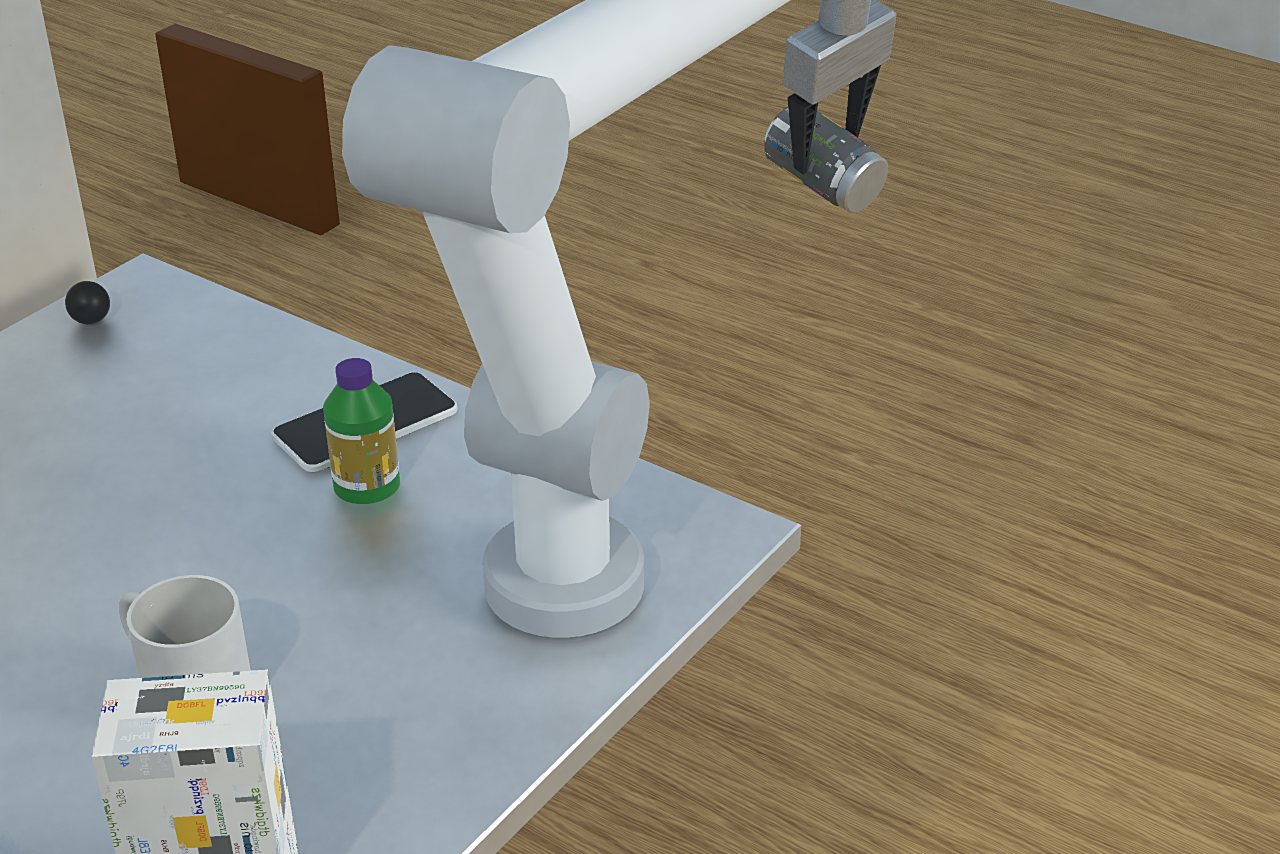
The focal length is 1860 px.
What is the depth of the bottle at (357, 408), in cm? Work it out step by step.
Physical size ≈ 13.0 cm
Opposite edges: (352, 358), (369, 503)
Size in pixels = √((369 - 352)² + (503 - 358)²) = 146 px
Distance = focal length × physical size / size in pixels = 1860 × 13.0 / 146 = 165.6 cm
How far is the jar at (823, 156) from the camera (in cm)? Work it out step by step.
Physical size ≈ 12.5 cm
Opposite edges: (772, 122), (878, 193)
Size in pixels = √((878 - 772)² + (193 - 122)²) = 128 px
Distance = focal length × physical size / size in pixels = 1860 × 12.5 / 128 = 181.6 cm
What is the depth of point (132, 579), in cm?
151.9
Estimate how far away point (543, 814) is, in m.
2.508
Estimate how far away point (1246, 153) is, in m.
4.072
